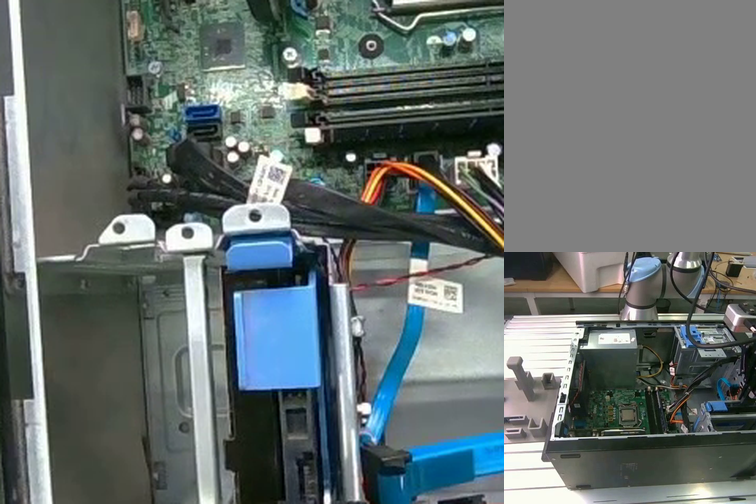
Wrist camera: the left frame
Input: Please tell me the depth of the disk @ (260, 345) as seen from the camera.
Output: 0.161 m
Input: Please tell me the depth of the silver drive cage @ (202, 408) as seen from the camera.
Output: 0.165 m
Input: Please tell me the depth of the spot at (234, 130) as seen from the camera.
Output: 0.309 m
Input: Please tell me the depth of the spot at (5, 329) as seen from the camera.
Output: 0.158 m
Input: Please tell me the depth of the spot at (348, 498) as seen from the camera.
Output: 0.165 m
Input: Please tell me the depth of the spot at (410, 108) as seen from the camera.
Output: 0.293 m
